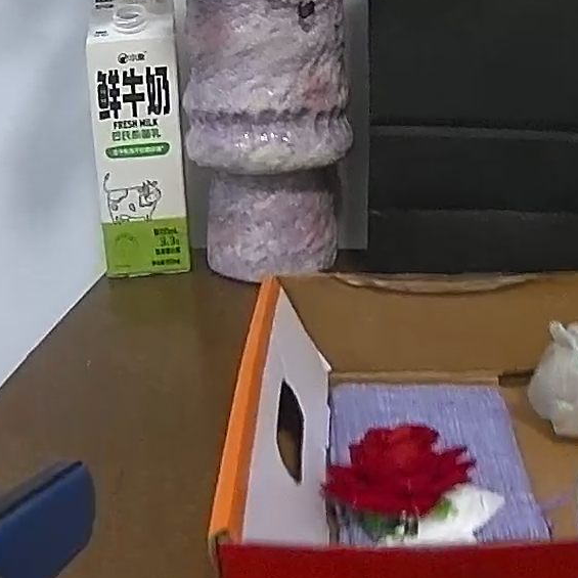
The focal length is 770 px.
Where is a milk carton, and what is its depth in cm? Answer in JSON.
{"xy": [139, 136], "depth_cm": 59.9}
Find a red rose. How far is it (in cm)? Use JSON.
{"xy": [398, 474], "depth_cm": 31.0}
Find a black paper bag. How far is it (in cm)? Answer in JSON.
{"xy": [536, 75], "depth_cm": 54.4}
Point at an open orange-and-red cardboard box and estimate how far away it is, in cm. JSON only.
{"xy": [245, 412], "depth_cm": 29.1}
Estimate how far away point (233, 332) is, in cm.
53.5
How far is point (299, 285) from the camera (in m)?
0.44
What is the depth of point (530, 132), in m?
0.56
